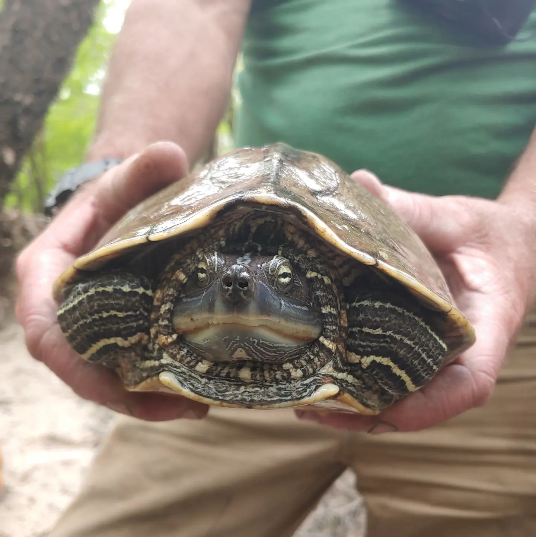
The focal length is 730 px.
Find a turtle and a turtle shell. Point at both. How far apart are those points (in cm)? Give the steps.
Turtle: at (266, 291), depth: about 34.7 cm
Turtle shell: at (292, 198), depth: about 35.3 cm
Gap across the image: about 4.7 cm
Depth gap = 35.3 - 34.7 = 0.6 cm
Distance = sqrt(gap across the image^2 + depth gap^2) = sqrt(4.7^2 + 0.6^2) = 4.7 cm
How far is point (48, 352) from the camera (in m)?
0.429
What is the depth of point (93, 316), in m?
0.376
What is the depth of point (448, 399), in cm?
40.2
